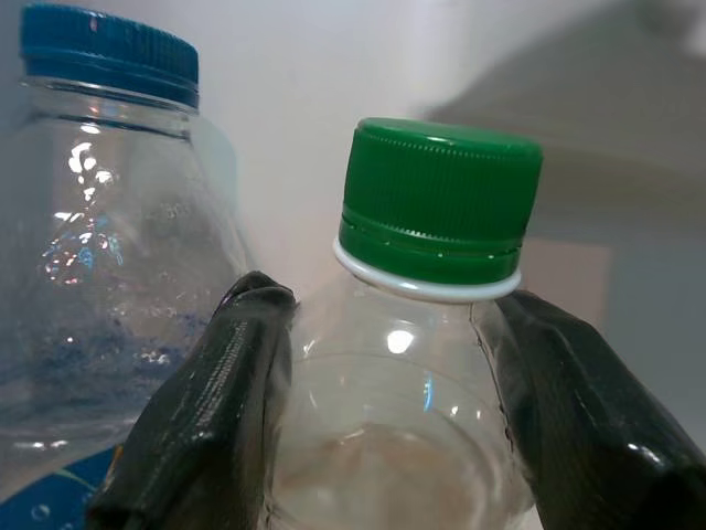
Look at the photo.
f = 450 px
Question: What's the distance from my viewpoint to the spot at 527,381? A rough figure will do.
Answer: Approx. 7 cm

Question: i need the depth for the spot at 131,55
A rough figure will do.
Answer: Approx. 9 cm

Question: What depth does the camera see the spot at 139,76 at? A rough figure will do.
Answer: Approx. 9 cm

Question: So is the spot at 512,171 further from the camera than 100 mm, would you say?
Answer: No

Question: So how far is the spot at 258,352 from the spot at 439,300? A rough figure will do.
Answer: Approx. 3 cm

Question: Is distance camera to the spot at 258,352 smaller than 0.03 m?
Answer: No

